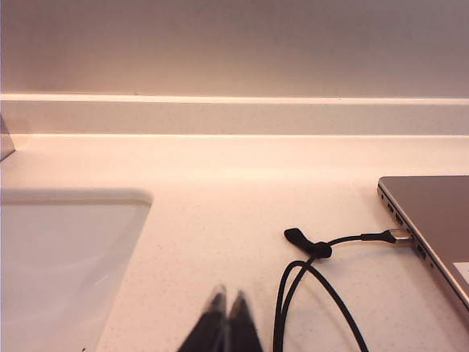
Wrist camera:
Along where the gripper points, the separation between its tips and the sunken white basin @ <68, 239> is 0.17 m.
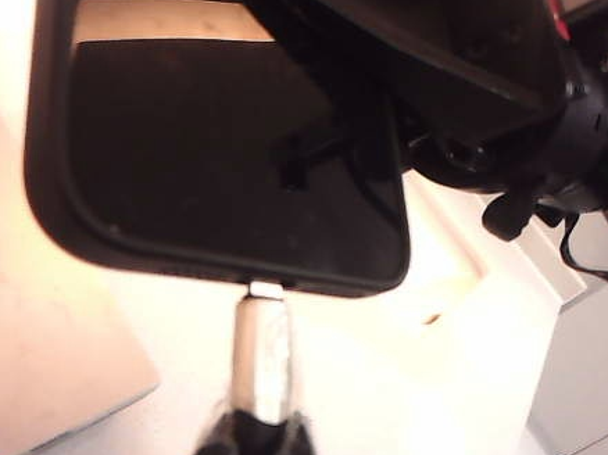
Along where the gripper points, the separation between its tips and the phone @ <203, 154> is 0.03 m.
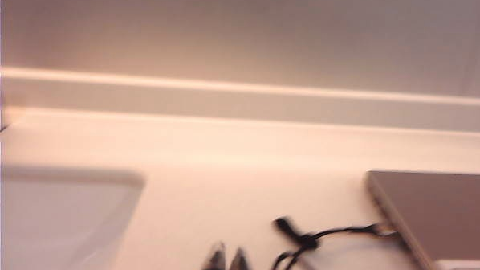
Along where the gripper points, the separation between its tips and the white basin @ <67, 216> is 0.17 m.
